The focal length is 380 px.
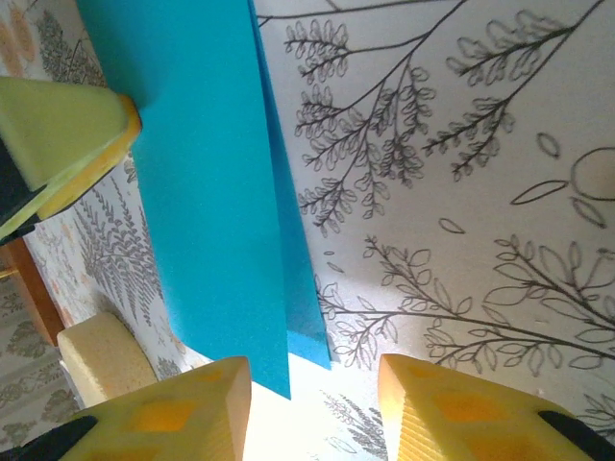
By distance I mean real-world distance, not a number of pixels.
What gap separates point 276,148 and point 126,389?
0.233m

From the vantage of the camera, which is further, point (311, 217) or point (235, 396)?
point (311, 217)

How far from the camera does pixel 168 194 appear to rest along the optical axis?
0.506ft

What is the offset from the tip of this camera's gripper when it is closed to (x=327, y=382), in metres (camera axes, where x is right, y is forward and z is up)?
(0.005, 0.037, -0.017)

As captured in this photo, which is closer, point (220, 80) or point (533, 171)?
point (533, 171)

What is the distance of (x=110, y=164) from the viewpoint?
0.536 feet

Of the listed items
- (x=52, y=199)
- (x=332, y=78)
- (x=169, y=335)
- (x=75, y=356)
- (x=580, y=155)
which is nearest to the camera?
(x=580, y=155)

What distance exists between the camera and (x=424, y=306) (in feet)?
0.300

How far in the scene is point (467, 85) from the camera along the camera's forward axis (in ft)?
0.222

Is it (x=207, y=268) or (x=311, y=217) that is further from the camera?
(x=207, y=268)

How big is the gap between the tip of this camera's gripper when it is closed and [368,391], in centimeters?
3.3

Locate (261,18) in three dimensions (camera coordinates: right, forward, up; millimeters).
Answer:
(-12, 93, 53)

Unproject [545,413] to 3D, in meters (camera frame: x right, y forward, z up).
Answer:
(0.039, 0.062, -0.031)

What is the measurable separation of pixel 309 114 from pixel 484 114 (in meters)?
0.042

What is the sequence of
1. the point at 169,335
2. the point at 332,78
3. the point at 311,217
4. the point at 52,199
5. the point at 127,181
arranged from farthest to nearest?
the point at 169,335 > the point at 127,181 > the point at 52,199 > the point at 311,217 > the point at 332,78

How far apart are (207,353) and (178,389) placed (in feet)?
0.380

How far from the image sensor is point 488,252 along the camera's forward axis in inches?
2.99

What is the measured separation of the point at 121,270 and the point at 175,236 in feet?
0.335

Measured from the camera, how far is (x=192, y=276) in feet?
0.538

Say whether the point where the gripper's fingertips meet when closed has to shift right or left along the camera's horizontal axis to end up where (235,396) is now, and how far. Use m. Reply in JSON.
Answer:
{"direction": "left", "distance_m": 0.017}

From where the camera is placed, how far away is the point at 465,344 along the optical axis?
0.087 m

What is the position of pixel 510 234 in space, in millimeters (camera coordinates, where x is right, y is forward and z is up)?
(39, 72, -1)

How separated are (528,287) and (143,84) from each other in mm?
141

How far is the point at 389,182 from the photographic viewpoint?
0.086 meters

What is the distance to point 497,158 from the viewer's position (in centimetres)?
6.9

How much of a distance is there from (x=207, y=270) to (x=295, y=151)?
0.247 ft

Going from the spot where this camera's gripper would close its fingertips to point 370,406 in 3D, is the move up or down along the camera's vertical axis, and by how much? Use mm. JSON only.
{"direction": "down", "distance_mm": 21}
